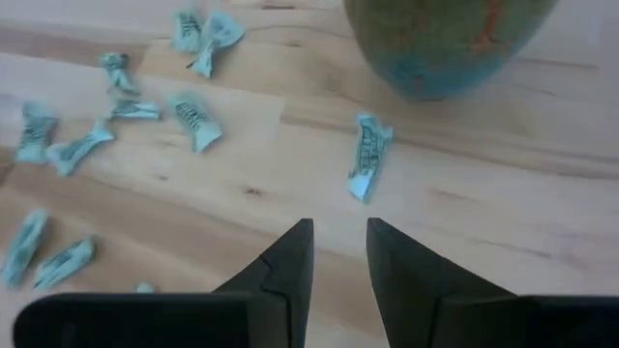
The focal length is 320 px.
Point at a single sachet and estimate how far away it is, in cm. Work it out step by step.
Location: (368, 155)
Edge pixels: (364, 201), (376, 118)
Size in pixels = √((376 - 364)² + (201 - 118)²) = 84 px
Actual size ≈ 5.2 cm
Distance from the camera = focal length × actual size / size in pixels = 320 × 5.2 / 84 = 19.8 cm
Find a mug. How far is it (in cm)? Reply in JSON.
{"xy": [445, 39], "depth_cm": 12.8}
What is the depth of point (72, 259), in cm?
22.1
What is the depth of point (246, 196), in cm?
21.2
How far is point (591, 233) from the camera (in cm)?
15.9
